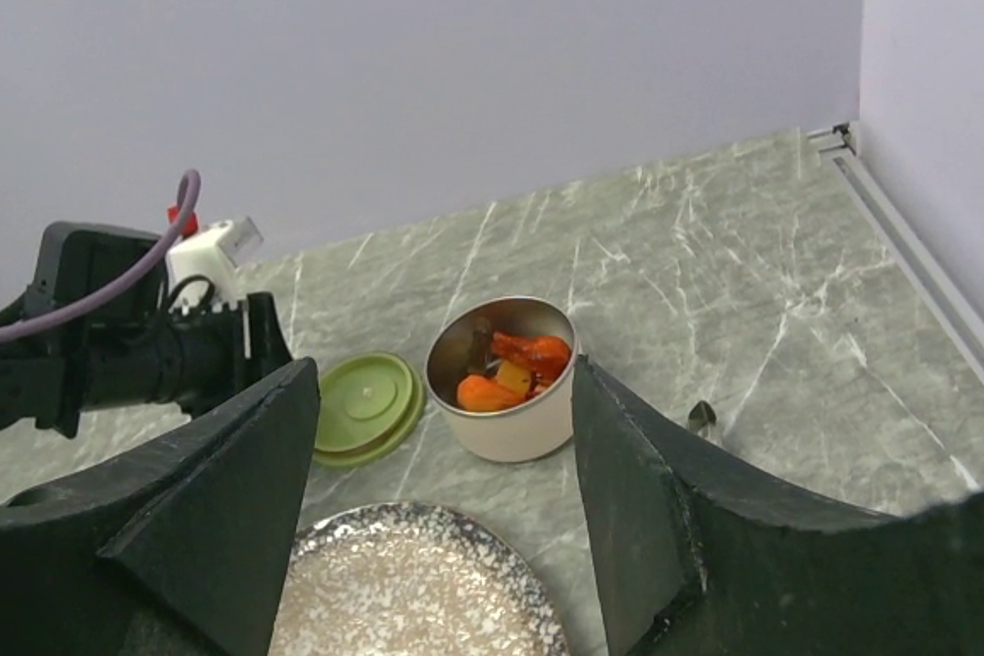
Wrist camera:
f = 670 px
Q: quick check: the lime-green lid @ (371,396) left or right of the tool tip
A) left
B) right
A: A
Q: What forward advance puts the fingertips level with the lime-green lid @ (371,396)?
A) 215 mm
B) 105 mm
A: A
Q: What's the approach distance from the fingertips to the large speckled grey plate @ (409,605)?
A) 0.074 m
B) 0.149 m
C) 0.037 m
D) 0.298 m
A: C
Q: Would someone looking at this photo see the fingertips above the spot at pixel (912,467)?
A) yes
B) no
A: A
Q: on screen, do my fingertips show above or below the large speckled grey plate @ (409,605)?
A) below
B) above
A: B
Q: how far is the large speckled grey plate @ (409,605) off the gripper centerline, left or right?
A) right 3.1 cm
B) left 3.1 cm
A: B
